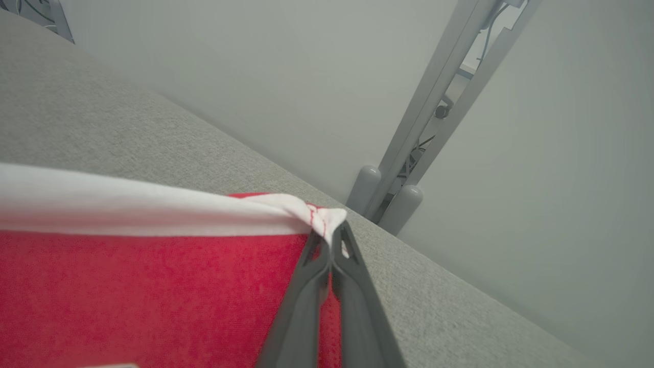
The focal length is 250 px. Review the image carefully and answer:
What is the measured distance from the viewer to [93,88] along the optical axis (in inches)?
7.30

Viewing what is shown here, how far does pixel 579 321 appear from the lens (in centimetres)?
36.4

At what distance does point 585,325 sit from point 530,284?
10.8 cm

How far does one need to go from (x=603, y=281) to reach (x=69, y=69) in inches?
25.10

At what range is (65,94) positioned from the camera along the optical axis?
0.550ft

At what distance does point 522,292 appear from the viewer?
0.38 m

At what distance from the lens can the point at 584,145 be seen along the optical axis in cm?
25.9

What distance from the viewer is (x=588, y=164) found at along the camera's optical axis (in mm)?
268

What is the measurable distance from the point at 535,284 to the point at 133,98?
53.7 centimetres

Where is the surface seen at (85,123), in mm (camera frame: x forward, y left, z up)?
(152, 152, 50)

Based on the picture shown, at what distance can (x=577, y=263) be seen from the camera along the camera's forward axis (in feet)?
1.07

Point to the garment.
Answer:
(153, 296)

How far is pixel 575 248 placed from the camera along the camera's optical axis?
31.8cm

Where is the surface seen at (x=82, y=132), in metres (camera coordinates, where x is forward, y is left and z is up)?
(0.147, 0.148, 0.043)

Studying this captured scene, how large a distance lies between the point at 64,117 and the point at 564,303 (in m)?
0.60
